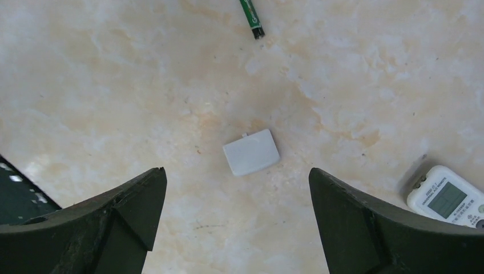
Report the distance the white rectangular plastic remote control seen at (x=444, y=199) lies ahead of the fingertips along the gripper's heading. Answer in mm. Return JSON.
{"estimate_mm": 22}
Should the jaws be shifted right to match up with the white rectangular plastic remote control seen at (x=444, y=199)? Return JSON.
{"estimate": true}
